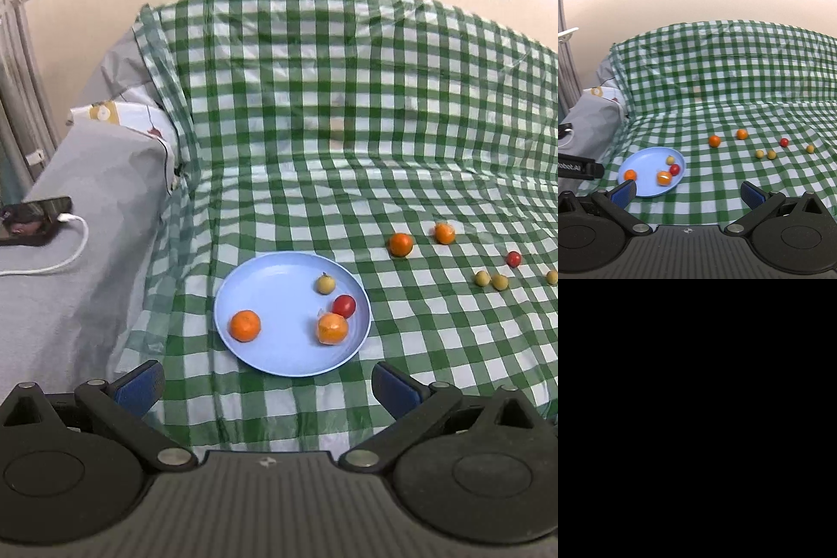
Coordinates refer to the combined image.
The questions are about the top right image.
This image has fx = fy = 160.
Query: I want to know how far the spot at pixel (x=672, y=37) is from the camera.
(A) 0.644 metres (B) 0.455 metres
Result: (A) 0.644 metres
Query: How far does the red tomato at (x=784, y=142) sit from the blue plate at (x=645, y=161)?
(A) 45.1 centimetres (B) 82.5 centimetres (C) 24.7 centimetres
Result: (A) 45.1 centimetres
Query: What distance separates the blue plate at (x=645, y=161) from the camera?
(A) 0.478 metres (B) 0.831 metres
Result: (A) 0.478 metres
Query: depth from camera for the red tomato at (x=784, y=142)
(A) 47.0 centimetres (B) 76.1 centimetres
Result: (A) 47.0 centimetres
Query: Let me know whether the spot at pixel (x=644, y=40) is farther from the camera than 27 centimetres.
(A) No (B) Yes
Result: (B) Yes
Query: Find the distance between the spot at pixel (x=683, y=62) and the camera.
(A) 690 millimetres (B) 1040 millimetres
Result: (A) 690 millimetres
